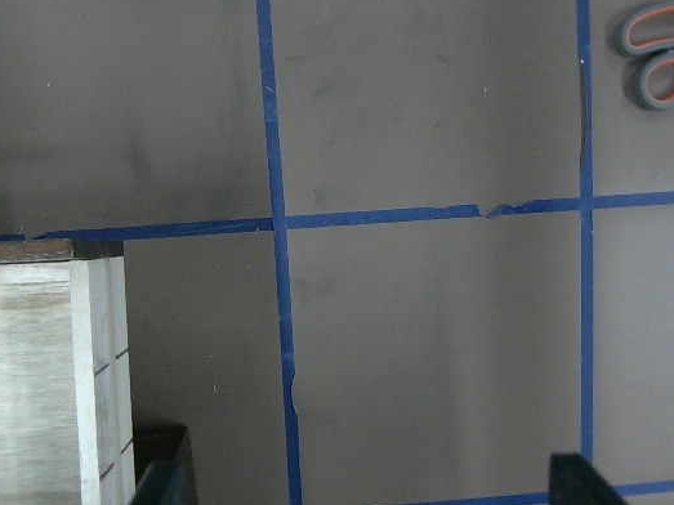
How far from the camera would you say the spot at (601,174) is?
~0.469 metres.
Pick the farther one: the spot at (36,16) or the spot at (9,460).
The spot at (36,16).
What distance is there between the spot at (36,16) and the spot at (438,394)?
~0.413 metres.
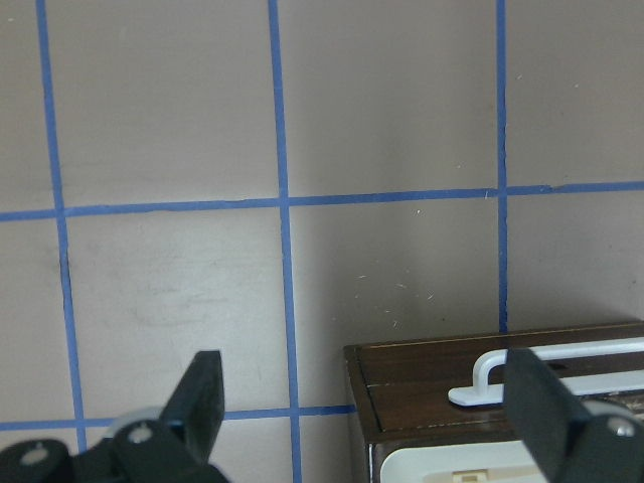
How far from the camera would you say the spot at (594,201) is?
~0.528 metres.
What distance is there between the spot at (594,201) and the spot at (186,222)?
~0.456 metres.
